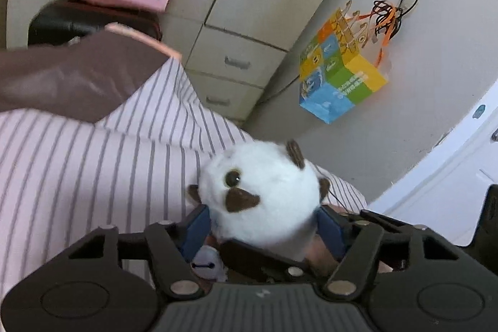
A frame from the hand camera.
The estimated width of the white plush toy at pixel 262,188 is 6.8 centimeters.
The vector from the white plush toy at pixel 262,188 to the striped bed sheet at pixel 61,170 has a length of 13.1 centimeters.
